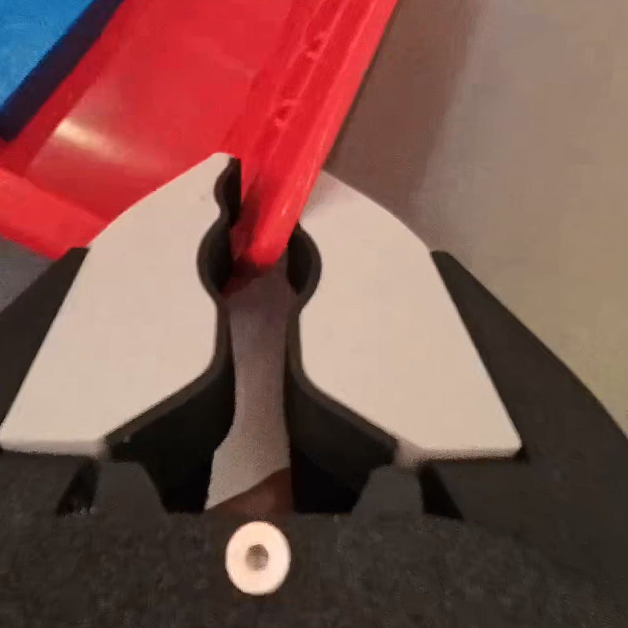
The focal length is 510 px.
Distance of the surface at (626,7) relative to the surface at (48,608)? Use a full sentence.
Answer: Going straight from the surface at (48,608) to the surface at (626,7) covers 24.0 centimetres.
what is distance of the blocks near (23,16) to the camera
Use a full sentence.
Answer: The z-distance from the camera to the blocks near (23,16) is 13.2 centimetres.
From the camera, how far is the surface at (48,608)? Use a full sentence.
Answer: The photo places the surface at (48,608) at a depth of 5.0 centimetres.
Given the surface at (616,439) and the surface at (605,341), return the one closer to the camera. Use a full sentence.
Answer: Depth-wise, of the surface at (616,439) and the surface at (605,341), the nearer is the surface at (616,439).
